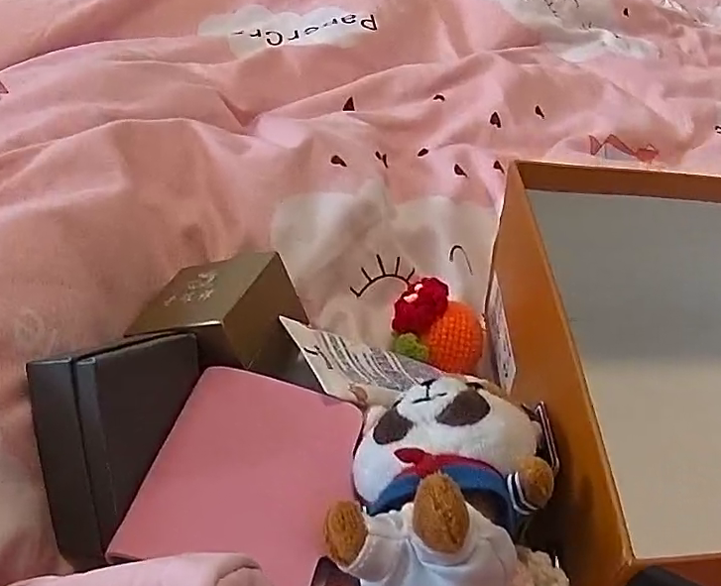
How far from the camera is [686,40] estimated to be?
36.51 inches

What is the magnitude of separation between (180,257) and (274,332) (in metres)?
0.078

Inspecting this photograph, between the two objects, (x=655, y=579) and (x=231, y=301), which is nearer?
(x=655, y=579)

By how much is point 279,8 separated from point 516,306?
48.5cm

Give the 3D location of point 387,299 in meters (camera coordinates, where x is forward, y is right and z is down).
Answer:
(0.427, 0.015, 0.004)

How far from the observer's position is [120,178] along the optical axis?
0.366 metres

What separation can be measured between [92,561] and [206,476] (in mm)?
55

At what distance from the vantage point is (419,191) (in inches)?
19.38

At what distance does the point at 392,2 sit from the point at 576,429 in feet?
1.907

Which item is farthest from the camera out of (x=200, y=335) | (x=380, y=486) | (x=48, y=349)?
(x=200, y=335)

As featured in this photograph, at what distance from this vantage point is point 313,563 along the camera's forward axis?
0.795ft

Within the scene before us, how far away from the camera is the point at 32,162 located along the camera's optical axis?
0.360 meters

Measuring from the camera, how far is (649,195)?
14.46 inches

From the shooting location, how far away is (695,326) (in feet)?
1.444

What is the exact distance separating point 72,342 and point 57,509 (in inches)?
2.77

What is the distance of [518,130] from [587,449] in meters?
0.391

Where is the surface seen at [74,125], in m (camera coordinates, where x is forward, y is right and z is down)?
(0.402, -0.162, -0.103)

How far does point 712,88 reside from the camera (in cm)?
81.0

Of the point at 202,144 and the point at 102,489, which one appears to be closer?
the point at 102,489

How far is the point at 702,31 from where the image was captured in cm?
98.1

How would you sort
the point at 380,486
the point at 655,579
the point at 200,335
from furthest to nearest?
the point at 200,335 → the point at 380,486 → the point at 655,579

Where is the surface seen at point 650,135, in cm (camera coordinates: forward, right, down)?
(65.8, 27.1, -15.9)

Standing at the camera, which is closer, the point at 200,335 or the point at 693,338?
the point at 200,335
